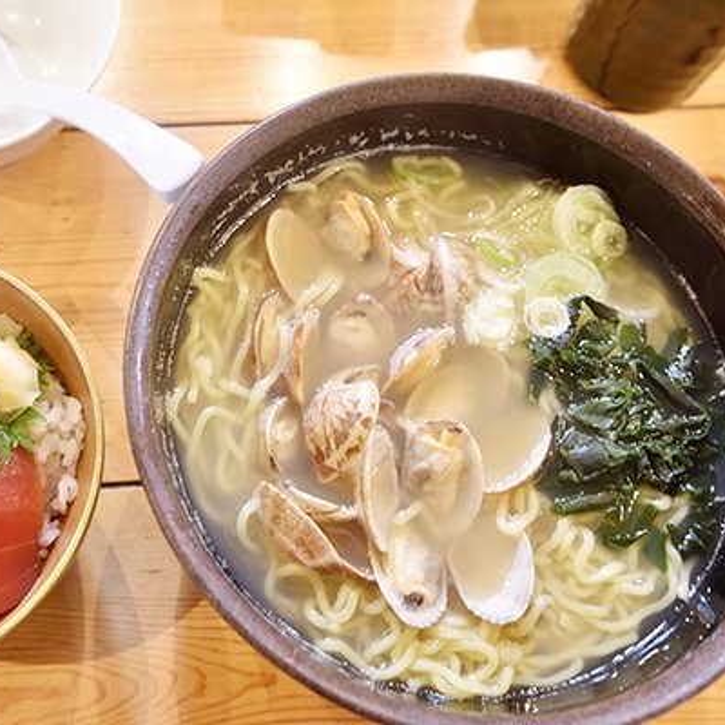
Operator: Could you tell me how far apart the clam shell near (379, 488) and the open clam near (488, 414) really are?
Robot: 2 in
Operator: Tell me how far it is between pixel (550, 604) and pixel (501, 263).
Robot: 4 in
Operator: How far is the clam shell near (379, 488) from me, looking through this camera?
Robot: 16 in
